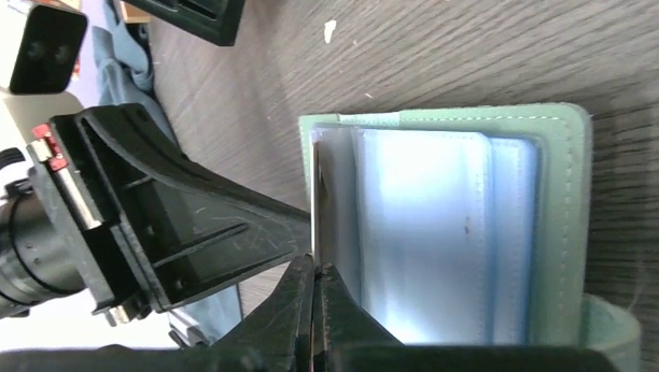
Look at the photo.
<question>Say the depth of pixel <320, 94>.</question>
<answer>21.6 cm</answer>
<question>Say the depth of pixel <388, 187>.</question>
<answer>13.9 cm</answer>
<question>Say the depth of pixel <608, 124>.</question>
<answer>10.7 cm</answer>
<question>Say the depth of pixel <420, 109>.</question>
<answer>15.4 cm</answer>
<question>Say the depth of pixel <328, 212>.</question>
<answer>15.7 cm</answer>
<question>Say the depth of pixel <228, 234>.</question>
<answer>22.1 cm</answer>
